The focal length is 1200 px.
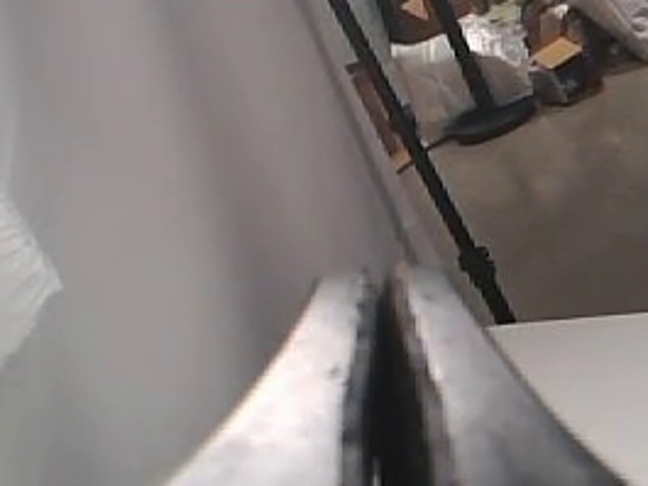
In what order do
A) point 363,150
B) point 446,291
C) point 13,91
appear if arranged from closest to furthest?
point 446,291
point 13,91
point 363,150

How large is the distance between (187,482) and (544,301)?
232.3cm

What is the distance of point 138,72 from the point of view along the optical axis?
45.08 inches

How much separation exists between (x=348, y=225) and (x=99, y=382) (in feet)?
1.123

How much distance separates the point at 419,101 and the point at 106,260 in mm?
2303

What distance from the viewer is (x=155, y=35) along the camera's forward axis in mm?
1166

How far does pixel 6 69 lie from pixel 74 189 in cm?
12.1

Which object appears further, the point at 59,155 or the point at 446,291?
the point at 59,155

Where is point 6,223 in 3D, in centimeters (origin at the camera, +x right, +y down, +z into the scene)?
(-26.4, -1.8, 102.3)

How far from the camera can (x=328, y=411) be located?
8.9 centimetres

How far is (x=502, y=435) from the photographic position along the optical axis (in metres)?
0.085

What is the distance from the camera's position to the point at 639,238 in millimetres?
2412

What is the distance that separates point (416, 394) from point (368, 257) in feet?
3.993

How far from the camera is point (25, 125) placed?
105.9 centimetres

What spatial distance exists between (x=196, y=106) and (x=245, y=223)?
0.126 metres

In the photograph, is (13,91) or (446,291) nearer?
(446,291)

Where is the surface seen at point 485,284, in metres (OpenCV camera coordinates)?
(0.168, 0.043, 1.262)

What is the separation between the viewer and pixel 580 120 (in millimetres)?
3132

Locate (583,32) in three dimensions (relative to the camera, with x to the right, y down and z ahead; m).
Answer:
(0.732, -0.590, 3.331)

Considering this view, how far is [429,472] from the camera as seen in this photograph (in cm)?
8.3

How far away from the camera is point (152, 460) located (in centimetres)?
110.1

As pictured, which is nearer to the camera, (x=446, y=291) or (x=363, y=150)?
(x=446, y=291)

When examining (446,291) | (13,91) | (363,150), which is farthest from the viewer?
(363,150)
